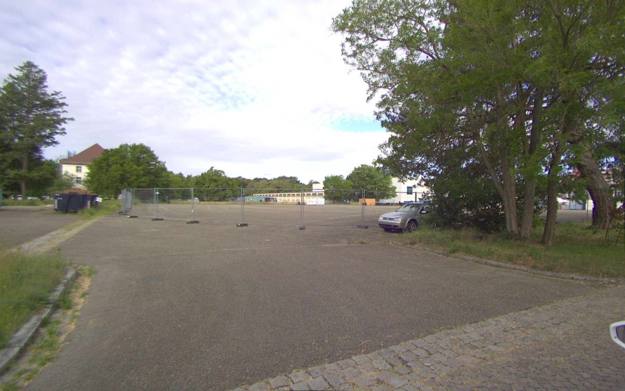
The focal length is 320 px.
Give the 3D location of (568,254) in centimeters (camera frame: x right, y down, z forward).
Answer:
(626, 135, 793)

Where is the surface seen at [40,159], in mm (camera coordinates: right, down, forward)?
(-64862, -8760, 75829)

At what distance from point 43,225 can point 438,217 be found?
1780cm

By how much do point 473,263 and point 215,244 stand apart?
24.3 ft

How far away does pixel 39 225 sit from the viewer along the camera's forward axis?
1485 cm

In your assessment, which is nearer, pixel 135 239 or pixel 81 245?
pixel 81 245

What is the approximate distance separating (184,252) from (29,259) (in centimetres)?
318

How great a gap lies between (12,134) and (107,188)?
2098 centimetres

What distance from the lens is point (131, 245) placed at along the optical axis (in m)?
9.70

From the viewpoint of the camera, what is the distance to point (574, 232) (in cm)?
1310

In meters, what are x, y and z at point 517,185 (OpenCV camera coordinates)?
(7.38, -0.43, 11.68)

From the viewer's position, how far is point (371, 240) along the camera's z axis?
12166 millimetres

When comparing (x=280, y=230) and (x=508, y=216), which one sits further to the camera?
(x=280, y=230)

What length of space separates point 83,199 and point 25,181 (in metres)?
62.9

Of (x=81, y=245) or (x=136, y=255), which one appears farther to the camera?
(x=81, y=245)

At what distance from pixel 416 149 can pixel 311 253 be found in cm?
724

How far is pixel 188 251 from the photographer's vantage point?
8854mm

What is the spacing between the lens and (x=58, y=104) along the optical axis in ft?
243

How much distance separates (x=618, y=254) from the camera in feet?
26.8

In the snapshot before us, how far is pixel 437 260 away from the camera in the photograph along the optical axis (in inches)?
323

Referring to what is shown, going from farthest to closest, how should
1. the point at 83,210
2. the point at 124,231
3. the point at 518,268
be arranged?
the point at 83,210, the point at 124,231, the point at 518,268

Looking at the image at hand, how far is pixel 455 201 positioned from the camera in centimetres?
1186

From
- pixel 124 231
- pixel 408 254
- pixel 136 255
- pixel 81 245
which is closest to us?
pixel 136 255
